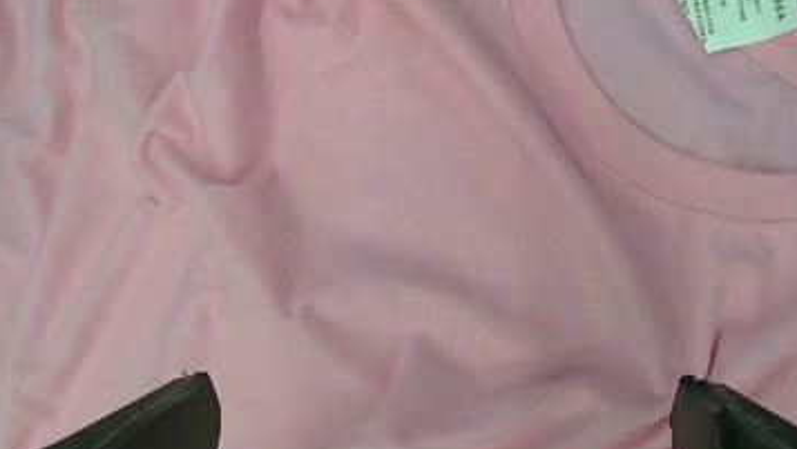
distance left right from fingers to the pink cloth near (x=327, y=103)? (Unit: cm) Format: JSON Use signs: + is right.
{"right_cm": -5.4}
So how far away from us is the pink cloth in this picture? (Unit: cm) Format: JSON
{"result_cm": 36.3}
